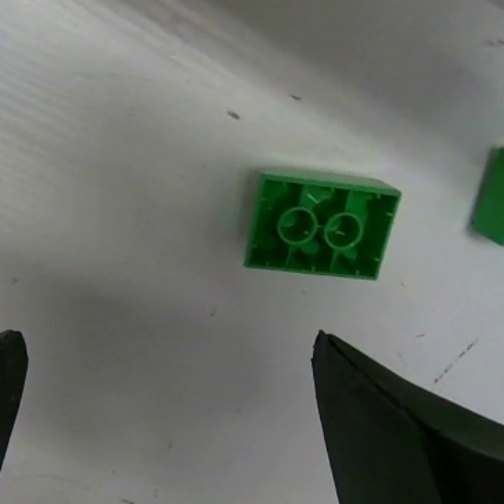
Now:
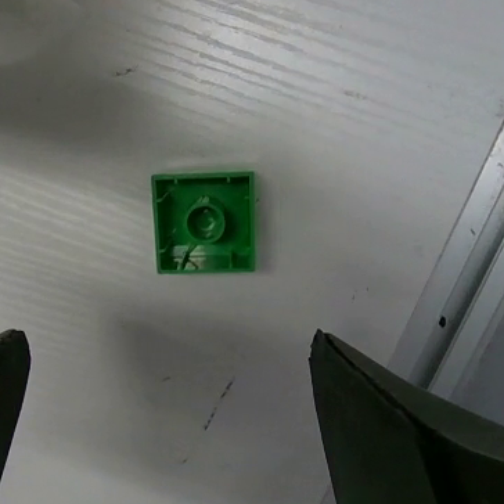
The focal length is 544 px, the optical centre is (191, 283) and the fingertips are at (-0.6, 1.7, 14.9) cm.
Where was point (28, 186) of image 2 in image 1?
[358, 140]
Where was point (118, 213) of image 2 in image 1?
[435, 196]
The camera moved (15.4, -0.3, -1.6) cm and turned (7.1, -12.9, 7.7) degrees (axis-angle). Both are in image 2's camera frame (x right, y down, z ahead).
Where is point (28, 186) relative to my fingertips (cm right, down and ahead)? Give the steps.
In image 1: (358, 140)
Lens distortion: small
Without the rotation = (358, 140) rotated by (-7.1, 12.9, -7.7) degrees = (479, 169)
Shift in x = 479 - 28 = 451 px
Pixels from centre = 479 - 191 = 288 px
Depth = (focal length · move right - pixels from centre · move ahead) / shift = (544 · 15.4 - 288 · (-1.6)) / 451 = (8377.6 - (-460.8)) / 451 = 8838.4 / 451 = 19.6 cm
Right of the camera = (x - centre x) · depth / focal length = (28 - 191) · 19.6 / 544 = -5.9 cm
Down from the camera = (y - centre y) · depth / focal length = (186 - 283) · 19.6 / 544 = -3.5 cm
From the fingertips = (right, down, depth) - fingertips = (-5.9, -3.5, 19.6) - (-0.6, 1.7, 14.9) = (-5.3, -5.2, 4.7) cm
Between the fingers? no
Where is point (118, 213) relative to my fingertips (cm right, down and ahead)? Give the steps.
In image 1: (435, 196)
Lens distortion: small
Without the rotation = (435, 196) rotated by (-7.1, 12.9, -7.7) degrees = (584, 213)
Shift in x = 584 - 118 = 466 px
Pixels from centre = 584 - 191 = 393 px
Depth = (focal length · move right - pixels from centre · move ahead) / shift = (544 · 15.4 - 393 · (-1.6)) / 466 = (8377.6 - (-628.8)) / 466 = 9006.4 / 466 = 19.3 cm
Right of the camera = (x - centre x) · depth / focal length = (118 - 191) · 19.3 / 544 = -2.6 cm
Down from the camera = (y - centre y) · depth / focal length = (213 - 283) · 19.3 / 544 = -2.5 cm
From the fingertips = (right, down, depth) - fingertips = (-2.6, -2.5, 19.3) - (-0.6, 1.7, 14.9) = (-2.0, -4.2, 4.4) cm
Between the fingers? no
